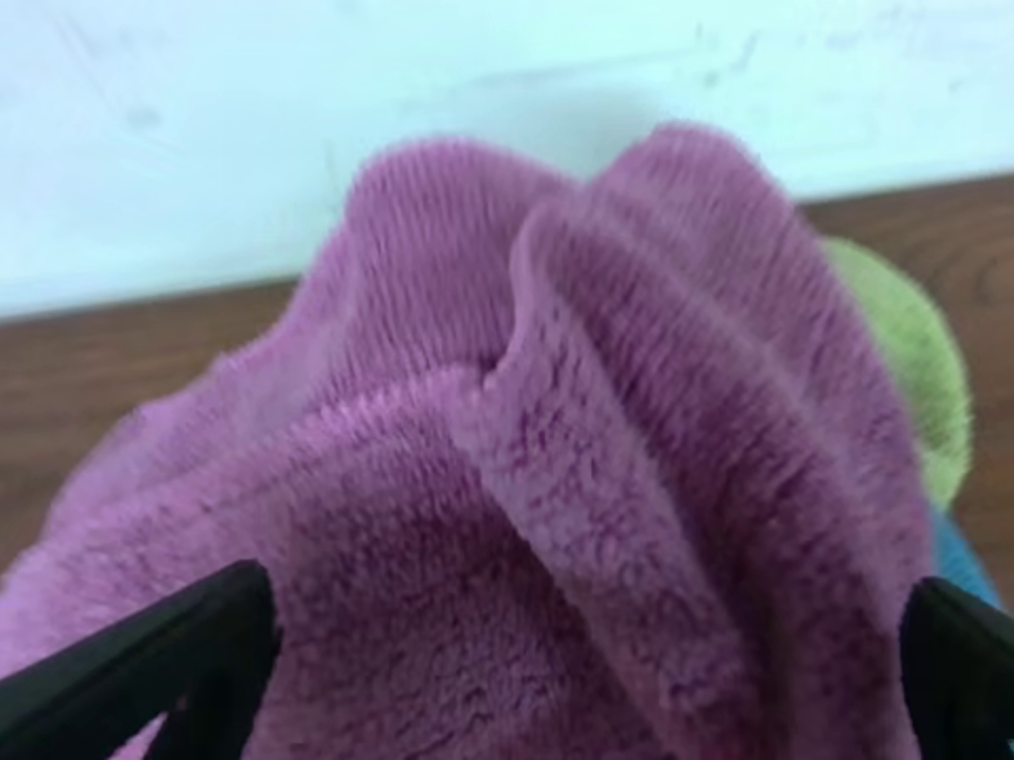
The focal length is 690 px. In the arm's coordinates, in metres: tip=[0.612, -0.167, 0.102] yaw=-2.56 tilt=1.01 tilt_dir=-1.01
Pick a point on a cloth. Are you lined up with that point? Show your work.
Cloth: at (546, 452)
Where the gripper would land if lowered vertically: (582, 634)
Offset right in the image ≈ -0.005 m
Offset up in the image ≈ 0.021 m
Image right, in the arm's axes = (cos(yaw), sin(yaw)) = (cos(-2.56), sin(-2.56)) = (-0.836, -0.549)
Image up, in the arm's axes = (-sin(yaw), cos(yaw)) = (0.549, -0.836)
Move = offset right · image right + offset up · image up = -0.005 · (-0.836, -0.549) + 0.021 · (0.549, -0.836) = (0.016, -0.015) m
New position = tip + move = (0.612, -0.167) + (0.016, -0.015) = (0.628, -0.182) m
Distance to move = √(0.016² + (-0.015)²) = 0.022 m
Lined up (within 0.02 m)? 0.022 ≥ 0.02, so no
